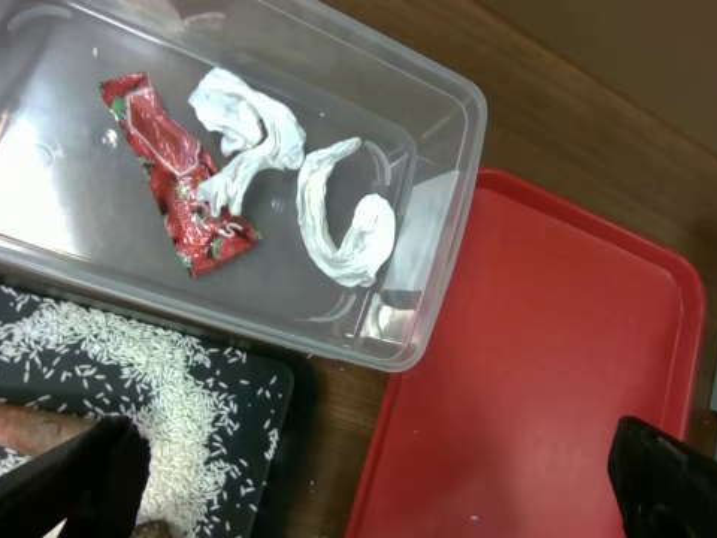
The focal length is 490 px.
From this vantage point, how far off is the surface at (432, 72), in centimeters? 29.0 centimeters.
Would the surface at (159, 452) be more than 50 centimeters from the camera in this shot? No.
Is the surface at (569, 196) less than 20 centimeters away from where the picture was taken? No.
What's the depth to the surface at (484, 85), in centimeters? 42.1 centimeters.
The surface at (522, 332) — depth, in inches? 16.0 inches.
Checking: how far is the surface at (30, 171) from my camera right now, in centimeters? 31.4 centimeters.
